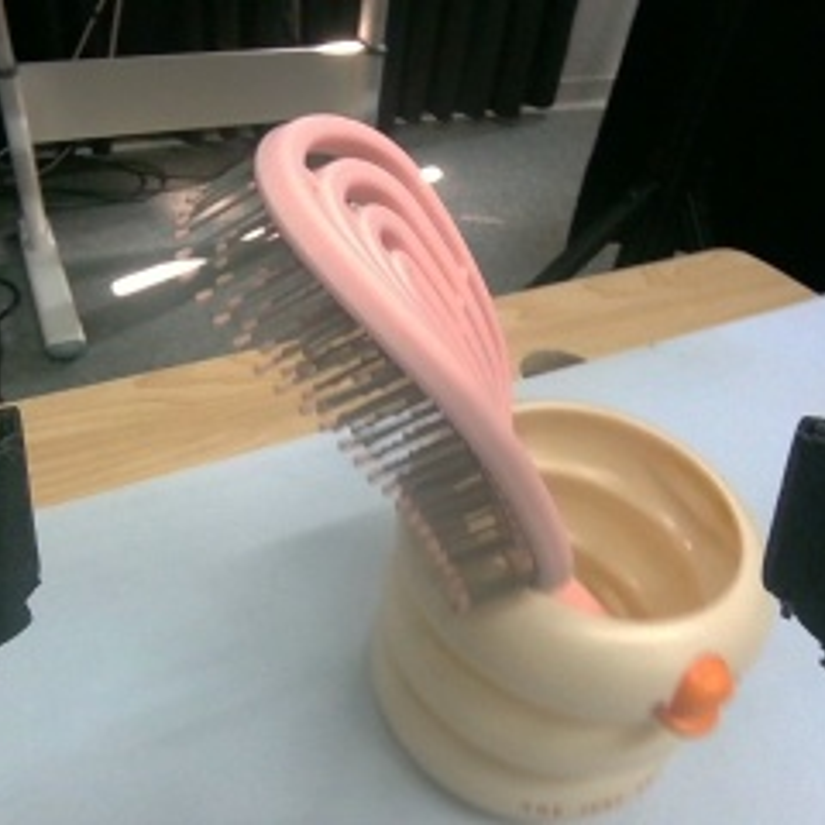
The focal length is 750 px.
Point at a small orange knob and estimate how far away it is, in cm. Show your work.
Location: (706, 685)
Opposite edges: (677, 730), (726, 663)
Size in pixels = √((726 − 677)² + (730 − 663)²) = 83 px
True size ≈ 2.0 cm
Distance from the camera = focal length × true size ÷ size in pixels = 750 × 2.0 ÷ 83 = 18.1 cm
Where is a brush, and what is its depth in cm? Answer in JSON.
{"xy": [348, 290], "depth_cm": 10.9}
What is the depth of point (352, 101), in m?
1.657
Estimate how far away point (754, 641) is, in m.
0.185
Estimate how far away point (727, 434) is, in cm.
38.2
